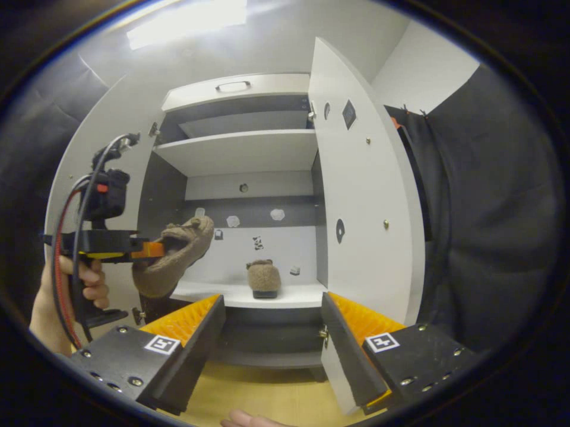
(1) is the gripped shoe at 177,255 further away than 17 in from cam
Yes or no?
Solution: No
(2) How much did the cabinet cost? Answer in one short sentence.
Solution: The photo doesn't show what the cabinet cost, so I can't tell.
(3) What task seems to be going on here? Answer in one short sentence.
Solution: Someone seems to be using hand-held grippers to put shoes into a cabinet or take them out.
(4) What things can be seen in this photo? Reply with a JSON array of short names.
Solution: ["cabinet", "cabinet doors", "shelves", "brown shoes", "grippers", "cables", "hand", "ceiling light", "dark curtain"]
